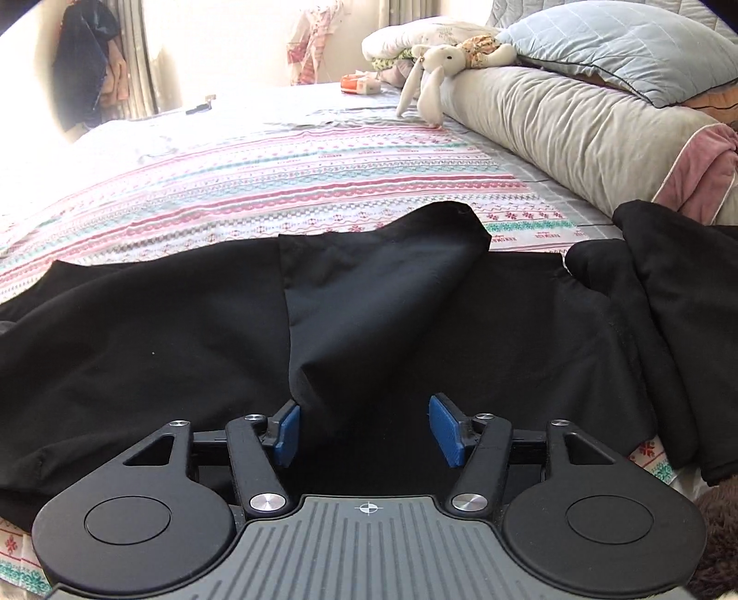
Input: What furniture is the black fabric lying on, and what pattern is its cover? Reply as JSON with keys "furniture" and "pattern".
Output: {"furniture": "bed", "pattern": "striped"}
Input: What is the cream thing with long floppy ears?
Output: It is a stuffed toy that looks like a rabbit.
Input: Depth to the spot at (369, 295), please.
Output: 24 cm
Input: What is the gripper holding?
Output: Nothing, its jaws are open
